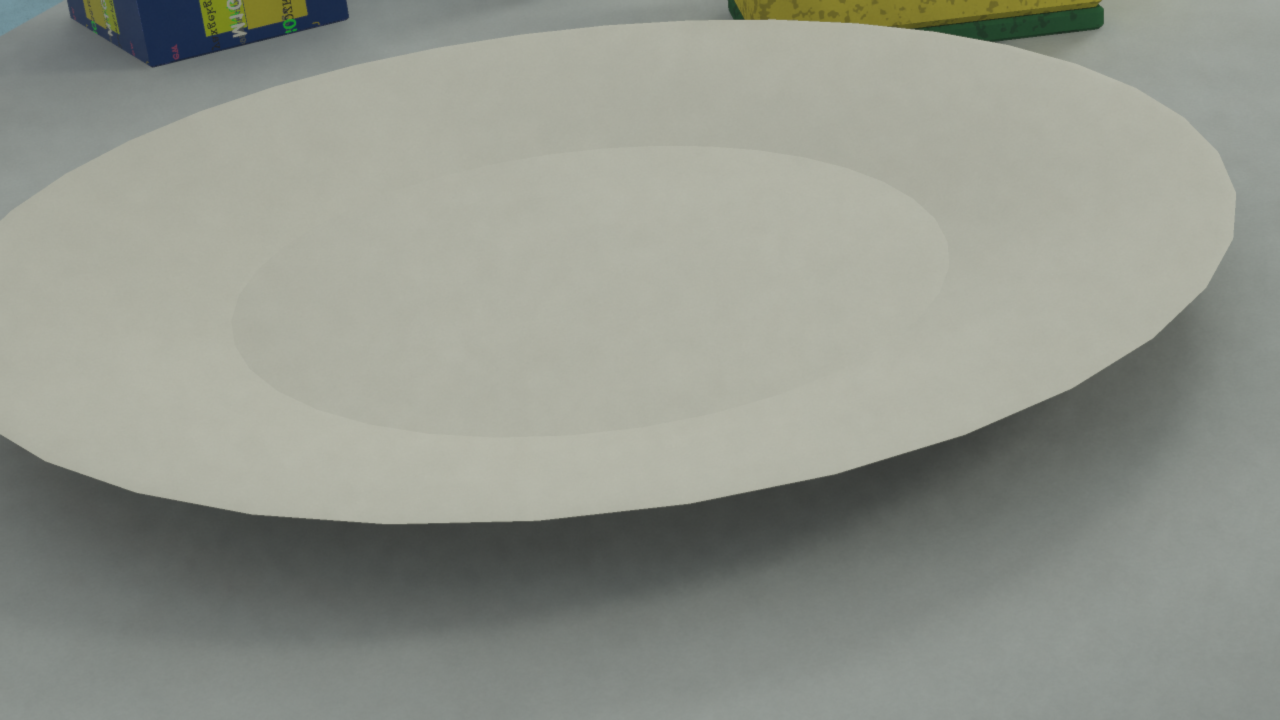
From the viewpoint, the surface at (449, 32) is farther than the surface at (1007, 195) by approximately 7.1 in.
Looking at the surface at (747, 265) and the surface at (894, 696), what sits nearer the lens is the surface at (894, 696).
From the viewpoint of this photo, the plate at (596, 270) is 15.8 in away.
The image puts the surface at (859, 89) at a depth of 18.3 in.
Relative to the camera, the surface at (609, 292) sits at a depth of 15.4 in.
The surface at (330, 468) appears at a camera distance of 12.4 in.
